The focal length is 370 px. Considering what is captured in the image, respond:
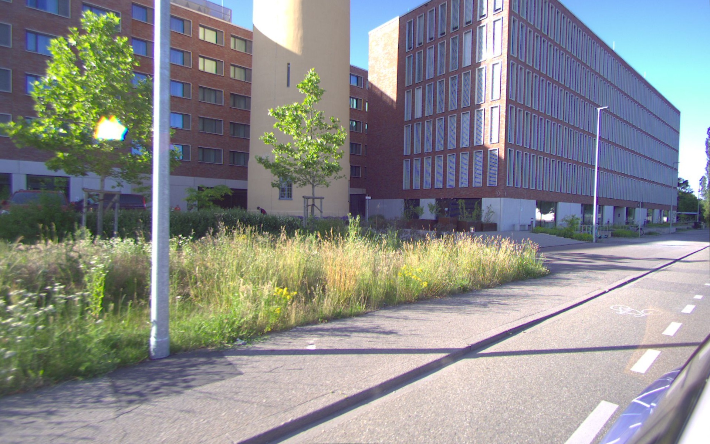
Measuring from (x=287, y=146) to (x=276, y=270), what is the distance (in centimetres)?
808

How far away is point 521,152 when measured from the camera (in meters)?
30.8

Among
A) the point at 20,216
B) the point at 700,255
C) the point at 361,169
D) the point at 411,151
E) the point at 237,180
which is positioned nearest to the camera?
the point at 20,216

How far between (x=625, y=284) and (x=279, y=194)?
23.3 m

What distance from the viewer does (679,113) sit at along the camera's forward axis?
218 ft

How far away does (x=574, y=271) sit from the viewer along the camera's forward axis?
35.1ft

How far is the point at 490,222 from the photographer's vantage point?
2864 cm

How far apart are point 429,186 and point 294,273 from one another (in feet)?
98.0

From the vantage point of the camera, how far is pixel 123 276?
20.8ft

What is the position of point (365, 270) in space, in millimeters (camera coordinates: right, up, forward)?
(286, -952, 6860)

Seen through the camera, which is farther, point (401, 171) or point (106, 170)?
point (401, 171)

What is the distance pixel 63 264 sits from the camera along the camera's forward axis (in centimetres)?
566

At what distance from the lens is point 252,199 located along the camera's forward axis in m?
30.2

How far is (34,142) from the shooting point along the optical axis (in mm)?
8841

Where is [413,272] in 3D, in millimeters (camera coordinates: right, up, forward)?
(1121, -934, 6529)

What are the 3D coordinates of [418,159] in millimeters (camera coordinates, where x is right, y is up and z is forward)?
(6728, 5531, 36339)

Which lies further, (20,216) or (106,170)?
(106,170)

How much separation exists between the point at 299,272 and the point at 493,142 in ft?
90.8

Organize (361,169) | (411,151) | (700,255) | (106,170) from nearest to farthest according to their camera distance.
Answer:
(106,170)
(700,255)
(411,151)
(361,169)

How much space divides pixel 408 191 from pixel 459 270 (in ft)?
97.3

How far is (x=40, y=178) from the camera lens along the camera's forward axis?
9.88 m

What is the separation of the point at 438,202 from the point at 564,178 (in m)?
13.1
